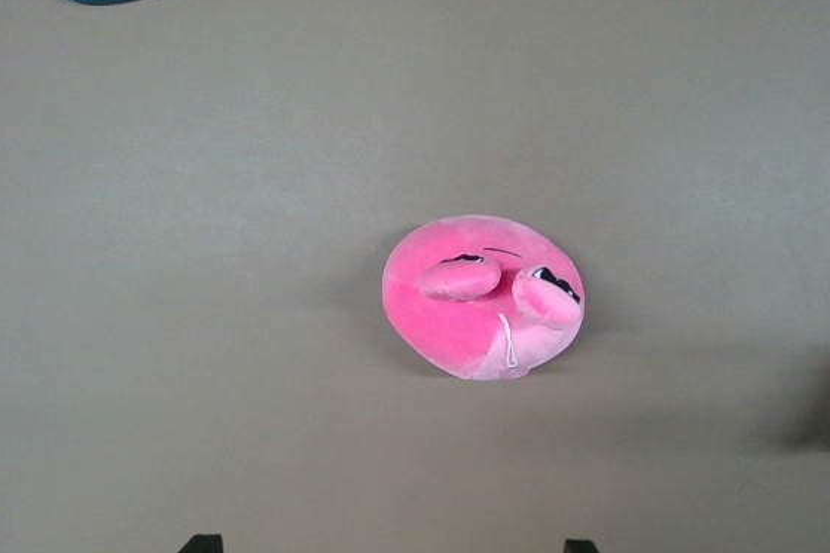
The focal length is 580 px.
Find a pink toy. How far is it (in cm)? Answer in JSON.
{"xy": [482, 293], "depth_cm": 43.4}
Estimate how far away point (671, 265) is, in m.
0.581
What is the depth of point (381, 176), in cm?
57.9
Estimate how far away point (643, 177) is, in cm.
56.8
